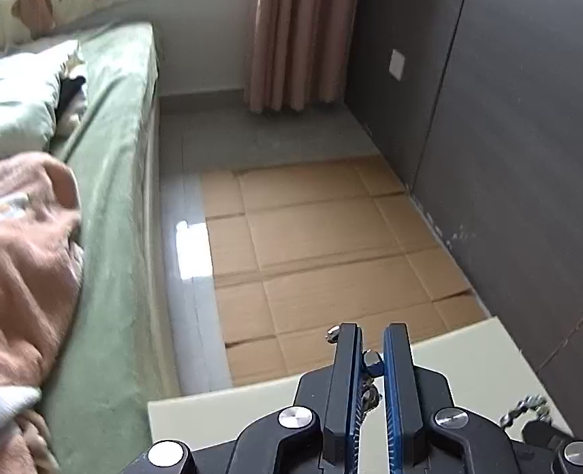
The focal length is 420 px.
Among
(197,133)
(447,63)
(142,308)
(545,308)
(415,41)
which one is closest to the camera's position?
(142,308)

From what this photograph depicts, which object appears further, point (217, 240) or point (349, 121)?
point (349, 121)

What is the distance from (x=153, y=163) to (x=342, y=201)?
607 mm

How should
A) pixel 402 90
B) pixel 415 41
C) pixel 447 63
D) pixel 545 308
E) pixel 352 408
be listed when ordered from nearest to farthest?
1. pixel 352 408
2. pixel 545 308
3. pixel 447 63
4. pixel 415 41
5. pixel 402 90

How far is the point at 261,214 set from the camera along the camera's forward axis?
1.291m

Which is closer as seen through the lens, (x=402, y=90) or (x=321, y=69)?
(x=402, y=90)

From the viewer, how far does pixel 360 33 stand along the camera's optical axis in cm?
154.5

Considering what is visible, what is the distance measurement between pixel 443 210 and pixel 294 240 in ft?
1.476

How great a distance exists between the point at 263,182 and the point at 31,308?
1.034 m

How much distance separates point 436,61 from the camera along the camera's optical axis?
3.559ft

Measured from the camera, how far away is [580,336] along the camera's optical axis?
0.706m

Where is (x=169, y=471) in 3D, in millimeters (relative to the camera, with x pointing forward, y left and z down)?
(70, 26, 45)

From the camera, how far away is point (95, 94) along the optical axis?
2.943 feet

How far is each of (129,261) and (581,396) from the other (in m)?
0.921

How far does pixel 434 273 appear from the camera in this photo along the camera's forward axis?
1124 mm

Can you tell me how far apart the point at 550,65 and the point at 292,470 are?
2.926 ft

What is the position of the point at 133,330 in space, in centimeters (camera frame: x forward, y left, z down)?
(49.3, 20.2, 11.6)

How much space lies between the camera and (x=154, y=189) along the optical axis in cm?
102.6

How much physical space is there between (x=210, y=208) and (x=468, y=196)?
77.1 centimetres

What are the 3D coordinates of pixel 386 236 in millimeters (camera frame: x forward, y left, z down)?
(1229, -283, 0)

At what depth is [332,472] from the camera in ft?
0.239

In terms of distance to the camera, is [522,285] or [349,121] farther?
[349,121]

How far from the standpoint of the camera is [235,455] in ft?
0.243
